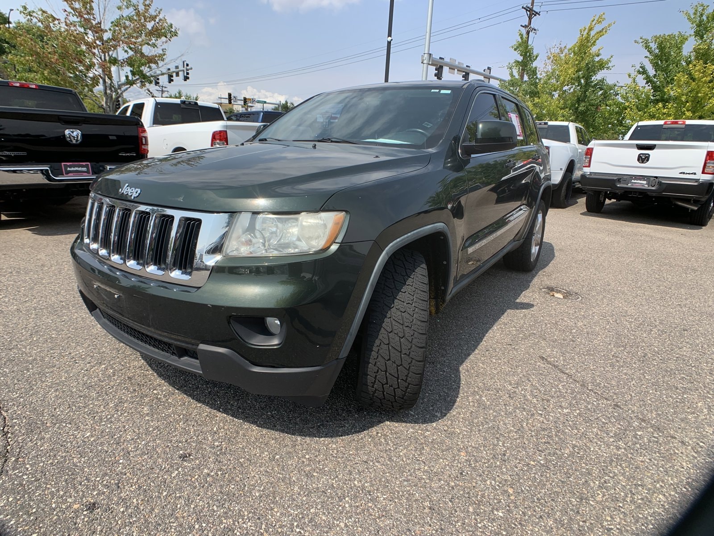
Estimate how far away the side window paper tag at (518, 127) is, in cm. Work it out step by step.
Edge pixels: (511, 112), (522, 139)
Actual size ≈ 26.3 cm
Size in pixels = √((522 - 511)² + (139 - 112)²) = 29 px
Focal length ≈ 450 px
Depth = focal length · actual size / size in pixels = 450 · 26.3 / 29 = 408.1 cm
